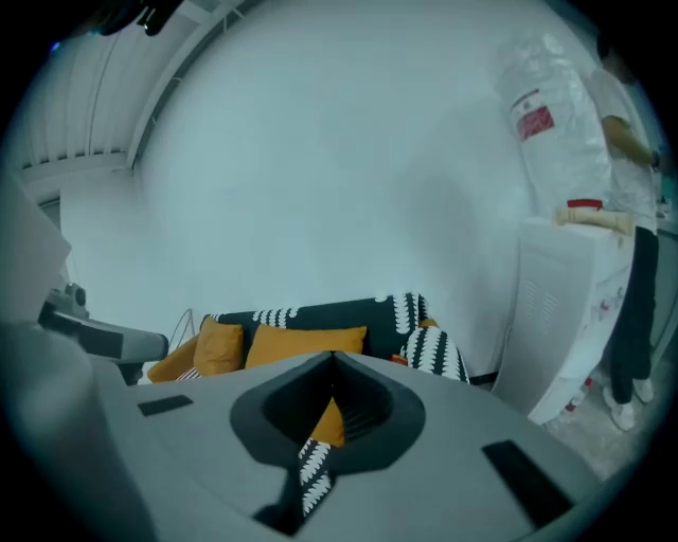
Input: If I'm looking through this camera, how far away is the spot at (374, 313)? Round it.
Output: 0.54 meters
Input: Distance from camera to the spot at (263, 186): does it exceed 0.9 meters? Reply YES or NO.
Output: NO
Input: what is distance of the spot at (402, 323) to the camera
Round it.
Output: 0.50 meters
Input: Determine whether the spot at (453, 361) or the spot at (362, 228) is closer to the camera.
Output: the spot at (453, 361)
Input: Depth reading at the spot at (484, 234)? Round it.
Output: 0.39 meters
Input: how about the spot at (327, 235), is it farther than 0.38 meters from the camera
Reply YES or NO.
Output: YES
